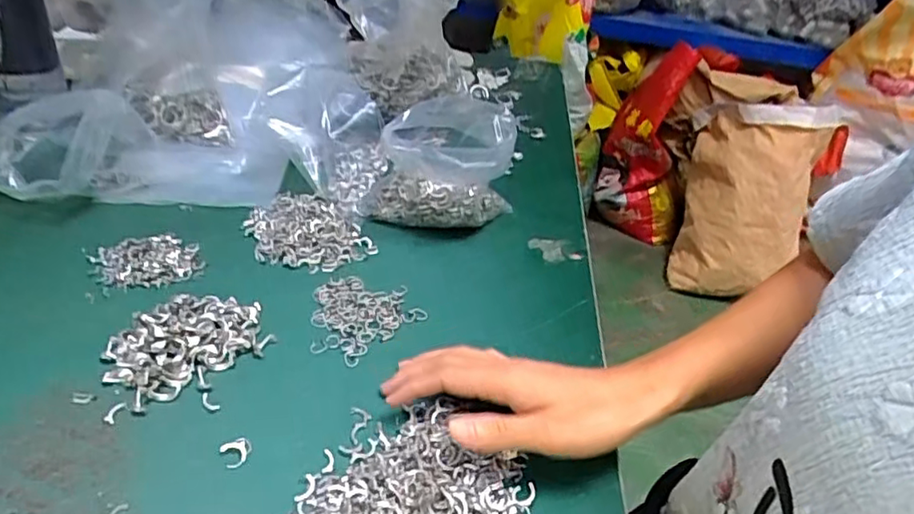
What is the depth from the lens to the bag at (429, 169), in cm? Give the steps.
Opposite edges: (361, 205), (510, 205)
Actual size across the view ≈ 12.8 cm
Size in pixels = 510 − 361 = 149 px
Focal length ≈ 620 px
Depth = focal length × actual size / size in pixels = 620 × 12.8 / 149 = 53.3 cm
